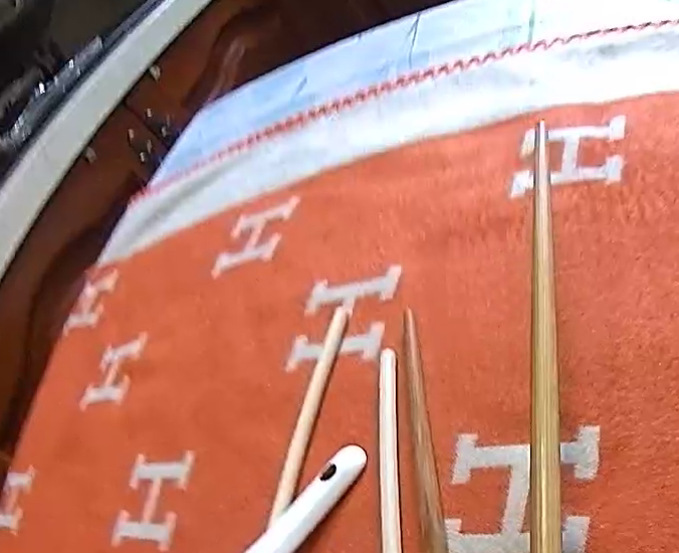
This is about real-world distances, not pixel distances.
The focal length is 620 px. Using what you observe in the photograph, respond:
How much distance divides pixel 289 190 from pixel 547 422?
0.251 m

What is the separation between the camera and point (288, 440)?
0.753 feet

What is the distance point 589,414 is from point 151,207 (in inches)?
15.80

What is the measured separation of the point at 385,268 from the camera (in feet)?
0.850

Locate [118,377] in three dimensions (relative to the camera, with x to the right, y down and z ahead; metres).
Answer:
(-0.132, 0.050, 0.345)

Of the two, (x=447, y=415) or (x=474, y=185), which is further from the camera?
(x=474, y=185)

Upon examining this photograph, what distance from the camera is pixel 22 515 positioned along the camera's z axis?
13.28 inches

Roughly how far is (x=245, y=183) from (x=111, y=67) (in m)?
0.305

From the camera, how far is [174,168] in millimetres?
517

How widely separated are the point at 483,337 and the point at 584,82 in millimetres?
151

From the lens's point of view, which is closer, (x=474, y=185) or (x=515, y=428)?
(x=515, y=428)

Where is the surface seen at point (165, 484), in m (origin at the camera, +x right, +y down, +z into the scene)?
(-0.082, 0.086, 0.261)

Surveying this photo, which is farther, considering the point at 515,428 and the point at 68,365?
the point at 68,365

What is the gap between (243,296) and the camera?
12.22 inches

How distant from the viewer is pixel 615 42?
11.31 inches

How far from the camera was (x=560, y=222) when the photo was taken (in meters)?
0.221

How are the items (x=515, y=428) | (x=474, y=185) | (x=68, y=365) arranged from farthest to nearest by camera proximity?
1. (x=68, y=365)
2. (x=474, y=185)
3. (x=515, y=428)

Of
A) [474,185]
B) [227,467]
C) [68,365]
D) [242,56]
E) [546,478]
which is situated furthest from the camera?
[242,56]

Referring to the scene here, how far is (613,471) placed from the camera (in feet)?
0.492

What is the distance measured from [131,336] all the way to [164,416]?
0.296 ft

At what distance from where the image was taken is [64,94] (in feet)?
2.124

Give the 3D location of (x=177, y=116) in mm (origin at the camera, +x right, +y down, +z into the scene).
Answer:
(-192, -186, 677)

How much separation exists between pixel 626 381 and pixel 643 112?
136mm
